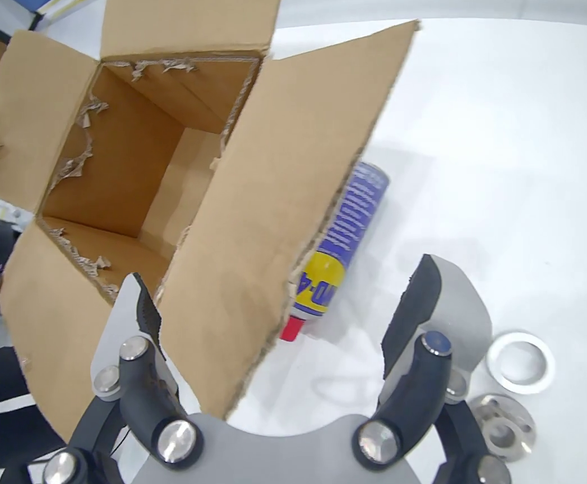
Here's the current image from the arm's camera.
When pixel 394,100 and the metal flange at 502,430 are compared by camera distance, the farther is pixel 394,100.
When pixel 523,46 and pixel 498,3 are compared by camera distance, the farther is pixel 498,3.
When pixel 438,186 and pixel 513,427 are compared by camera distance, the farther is pixel 438,186.
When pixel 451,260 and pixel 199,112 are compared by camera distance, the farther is pixel 199,112.
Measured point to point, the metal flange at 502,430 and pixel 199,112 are 0.489 m apart.
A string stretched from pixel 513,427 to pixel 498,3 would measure 1.338 m.
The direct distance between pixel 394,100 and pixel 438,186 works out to 0.126 m.
